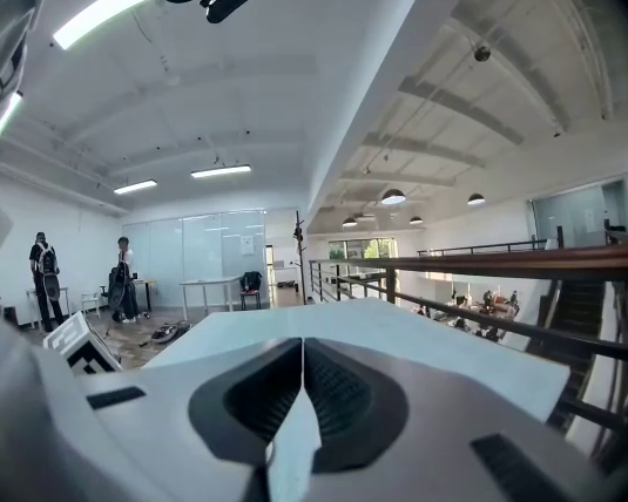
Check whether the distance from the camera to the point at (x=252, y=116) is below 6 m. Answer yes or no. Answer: yes
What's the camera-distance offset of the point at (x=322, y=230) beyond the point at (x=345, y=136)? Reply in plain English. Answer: Taking the point at (x=345, y=136) as the reference, the point at (x=322, y=230) is farther away by 4.48 m.
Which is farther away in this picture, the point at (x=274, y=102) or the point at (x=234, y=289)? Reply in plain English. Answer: From the camera's viewpoint, the farther of the point at (x=274, y=102) and the point at (x=234, y=289) is the point at (x=234, y=289).
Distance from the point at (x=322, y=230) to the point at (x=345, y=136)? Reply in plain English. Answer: Going straight from the point at (x=345, y=136) to the point at (x=322, y=230) covers 4.50 m.
